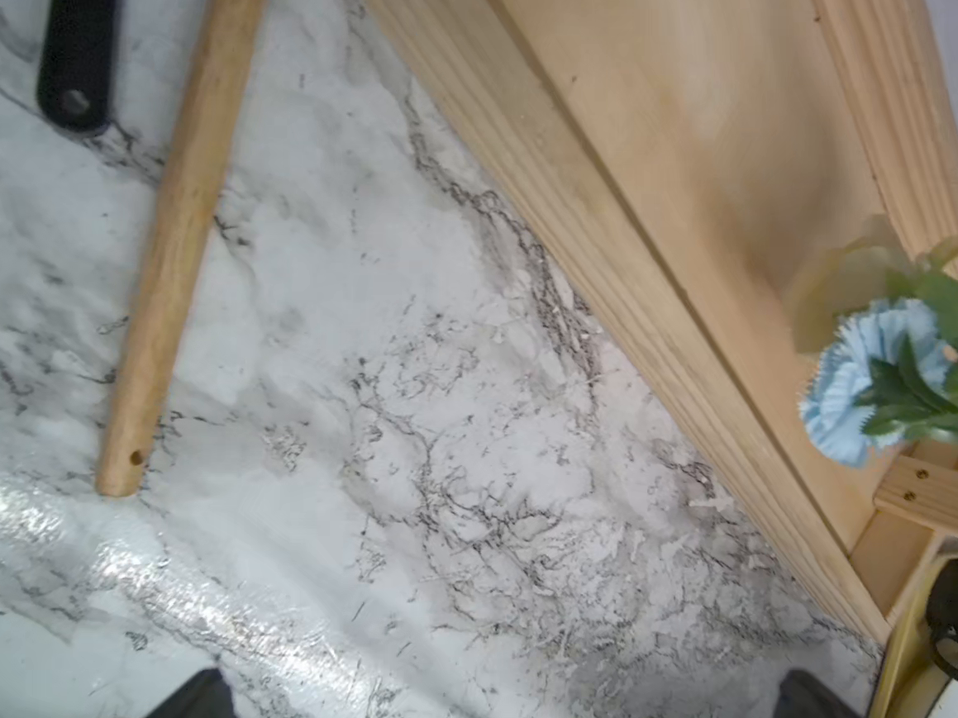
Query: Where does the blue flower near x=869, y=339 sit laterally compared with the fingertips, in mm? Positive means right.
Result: 162
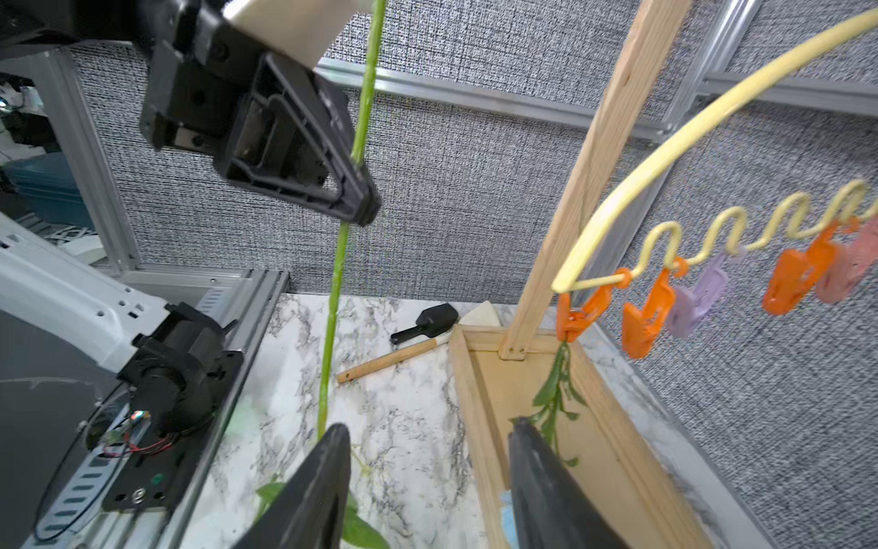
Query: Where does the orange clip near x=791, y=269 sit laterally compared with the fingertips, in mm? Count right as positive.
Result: 266
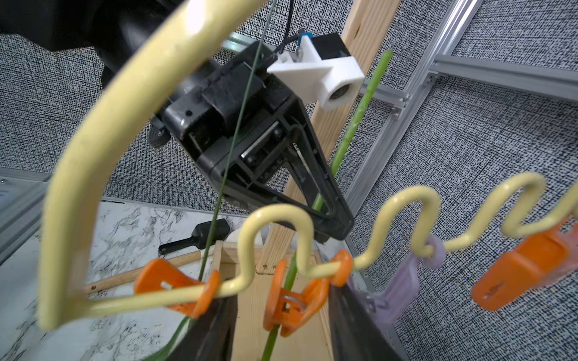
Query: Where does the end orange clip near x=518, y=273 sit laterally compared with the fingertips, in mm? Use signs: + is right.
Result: 121
